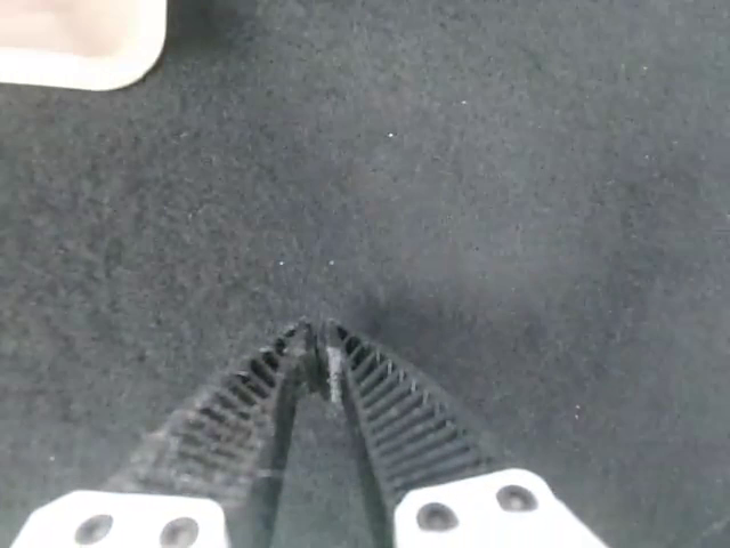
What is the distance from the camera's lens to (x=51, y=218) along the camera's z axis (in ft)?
0.482

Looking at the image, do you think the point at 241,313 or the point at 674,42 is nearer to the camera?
the point at 241,313

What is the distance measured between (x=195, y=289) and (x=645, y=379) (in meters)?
0.143

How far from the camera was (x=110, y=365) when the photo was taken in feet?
0.482

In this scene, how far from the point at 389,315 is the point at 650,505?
0.104 metres

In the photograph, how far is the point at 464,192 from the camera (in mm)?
162

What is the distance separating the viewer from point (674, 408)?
167 millimetres

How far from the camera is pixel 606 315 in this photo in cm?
16.6

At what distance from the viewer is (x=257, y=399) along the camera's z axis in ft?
0.329

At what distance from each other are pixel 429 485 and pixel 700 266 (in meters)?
0.138

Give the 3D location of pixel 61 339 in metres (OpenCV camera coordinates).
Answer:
(-0.083, 0.020, 0.146)

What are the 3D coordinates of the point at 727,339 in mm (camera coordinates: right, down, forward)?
(121, 24, 171)

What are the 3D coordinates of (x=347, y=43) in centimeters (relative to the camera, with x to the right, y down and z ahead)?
(-0.4, -6.9, 15.9)

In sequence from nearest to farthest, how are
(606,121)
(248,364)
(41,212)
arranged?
(248,364) → (41,212) → (606,121)

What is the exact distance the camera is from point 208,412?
95 millimetres

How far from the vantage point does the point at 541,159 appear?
0.165m

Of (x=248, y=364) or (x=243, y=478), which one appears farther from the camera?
(x=248, y=364)

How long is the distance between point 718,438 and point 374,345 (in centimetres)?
13.0

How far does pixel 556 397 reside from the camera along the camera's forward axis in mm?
163

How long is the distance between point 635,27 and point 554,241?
7.7 cm

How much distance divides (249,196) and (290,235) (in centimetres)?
1.7

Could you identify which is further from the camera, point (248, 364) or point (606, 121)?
point (606, 121)

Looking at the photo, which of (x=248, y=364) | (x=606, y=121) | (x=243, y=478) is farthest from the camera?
(x=606, y=121)
